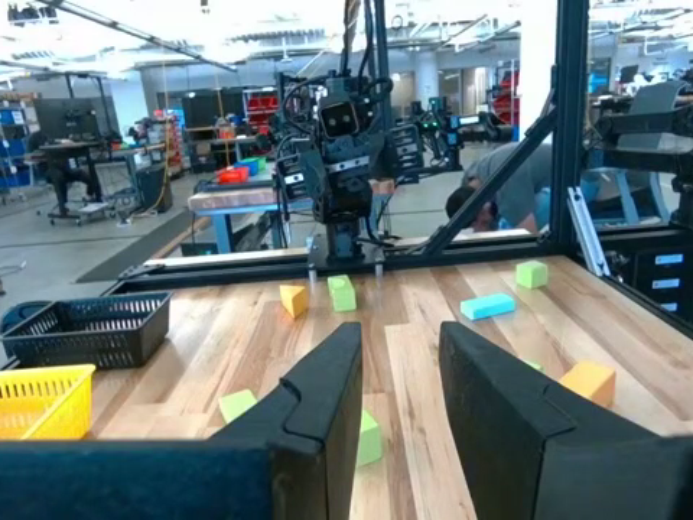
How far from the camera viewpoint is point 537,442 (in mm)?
59

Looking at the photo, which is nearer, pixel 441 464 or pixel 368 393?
pixel 441 464

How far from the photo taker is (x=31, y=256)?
430.7cm

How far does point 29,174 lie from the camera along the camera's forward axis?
5.040 metres

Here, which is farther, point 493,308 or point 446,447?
point 493,308

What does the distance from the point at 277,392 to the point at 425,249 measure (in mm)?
719

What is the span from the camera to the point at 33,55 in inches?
180.84

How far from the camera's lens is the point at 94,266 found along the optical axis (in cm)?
383.3

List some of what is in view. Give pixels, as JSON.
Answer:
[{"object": "green cube", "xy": [364, 432]}]

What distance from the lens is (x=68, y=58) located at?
15.156ft

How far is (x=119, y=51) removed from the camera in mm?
4635

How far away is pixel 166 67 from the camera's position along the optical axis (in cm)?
470.1

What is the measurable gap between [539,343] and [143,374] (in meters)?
0.434

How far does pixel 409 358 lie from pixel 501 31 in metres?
4.295

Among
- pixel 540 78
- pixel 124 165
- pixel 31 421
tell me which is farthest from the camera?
pixel 124 165

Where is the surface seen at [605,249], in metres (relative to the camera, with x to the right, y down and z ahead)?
(0.431, -0.018, 0.757)

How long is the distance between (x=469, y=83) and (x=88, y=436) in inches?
172.13

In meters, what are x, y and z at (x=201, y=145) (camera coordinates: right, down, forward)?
(-1.515, -1.203, 4.960)
